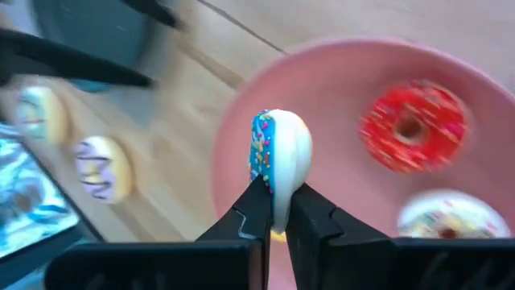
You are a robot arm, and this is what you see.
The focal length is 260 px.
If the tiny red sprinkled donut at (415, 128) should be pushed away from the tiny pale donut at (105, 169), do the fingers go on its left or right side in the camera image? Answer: left
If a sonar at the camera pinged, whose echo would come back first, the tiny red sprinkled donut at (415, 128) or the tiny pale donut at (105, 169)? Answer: the tiny red sprinkled donut
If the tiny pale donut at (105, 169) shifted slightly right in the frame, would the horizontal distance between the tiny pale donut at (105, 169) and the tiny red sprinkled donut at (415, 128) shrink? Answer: yes
